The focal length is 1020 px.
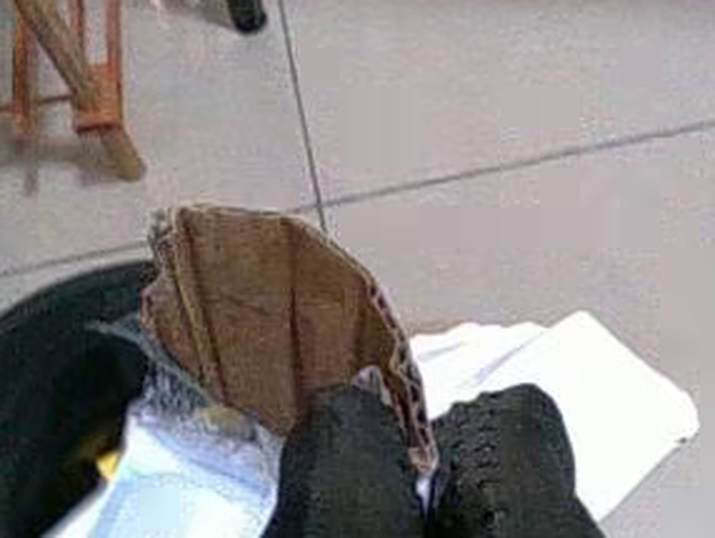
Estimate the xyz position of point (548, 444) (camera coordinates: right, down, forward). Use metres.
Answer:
(0.017, 0.015, 0.087)

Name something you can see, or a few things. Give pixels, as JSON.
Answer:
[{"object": "white sheet", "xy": [593, 406]}]

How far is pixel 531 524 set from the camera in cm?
7.0

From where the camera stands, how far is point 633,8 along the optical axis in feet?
2.620

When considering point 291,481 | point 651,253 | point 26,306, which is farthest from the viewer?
point 651,253

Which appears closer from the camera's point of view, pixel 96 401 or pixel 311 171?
pixel 96 401

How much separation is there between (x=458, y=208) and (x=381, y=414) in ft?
2.182

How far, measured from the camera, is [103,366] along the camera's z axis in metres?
0.542

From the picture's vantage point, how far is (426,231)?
744mm

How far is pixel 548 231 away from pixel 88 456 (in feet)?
1.172

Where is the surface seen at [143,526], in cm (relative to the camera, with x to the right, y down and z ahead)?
(-10.6, 12.8, 48.8)

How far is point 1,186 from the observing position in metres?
0.798

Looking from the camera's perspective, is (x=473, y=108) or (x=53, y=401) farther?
(x=473, y=108)

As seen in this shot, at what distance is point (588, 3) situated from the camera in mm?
805

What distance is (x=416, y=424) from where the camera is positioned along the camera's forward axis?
106 millimetres

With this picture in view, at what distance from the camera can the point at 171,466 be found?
50.6cm

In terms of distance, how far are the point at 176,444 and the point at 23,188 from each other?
360mm

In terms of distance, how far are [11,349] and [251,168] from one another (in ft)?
1.073
